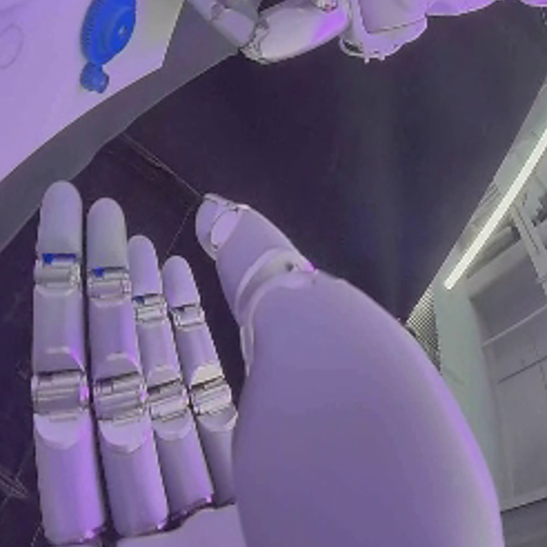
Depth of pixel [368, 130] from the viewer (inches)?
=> It's 35 in away.
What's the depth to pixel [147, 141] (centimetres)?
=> Close to 89 cm.
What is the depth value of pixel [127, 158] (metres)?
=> It's about 0.87 m away.
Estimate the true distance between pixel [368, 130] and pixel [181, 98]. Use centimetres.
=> Close to 57 cm.
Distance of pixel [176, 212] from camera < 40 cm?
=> No
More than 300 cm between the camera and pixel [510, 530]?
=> No
